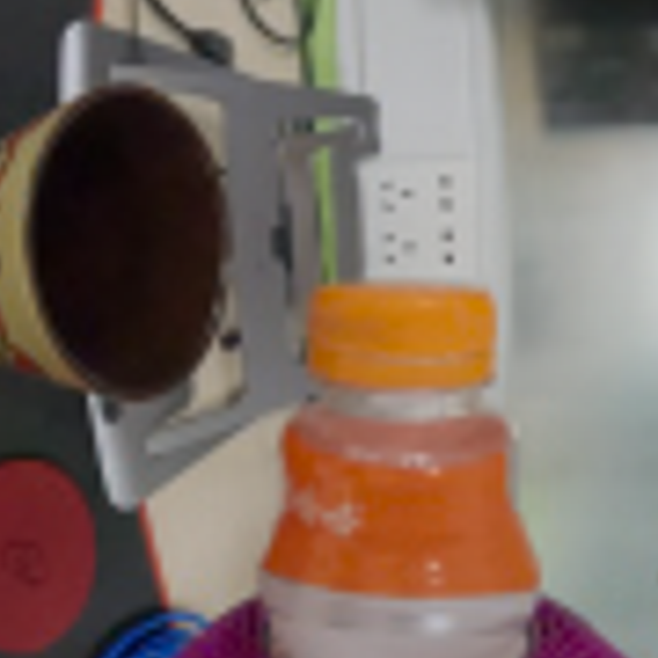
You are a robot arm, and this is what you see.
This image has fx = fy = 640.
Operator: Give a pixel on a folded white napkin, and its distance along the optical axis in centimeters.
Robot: I can't tell, because I don't see any folded white napkin.
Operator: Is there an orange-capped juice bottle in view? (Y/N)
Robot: Y
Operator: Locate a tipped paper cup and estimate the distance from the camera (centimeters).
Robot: (x=69, y=252), 23.2 cm
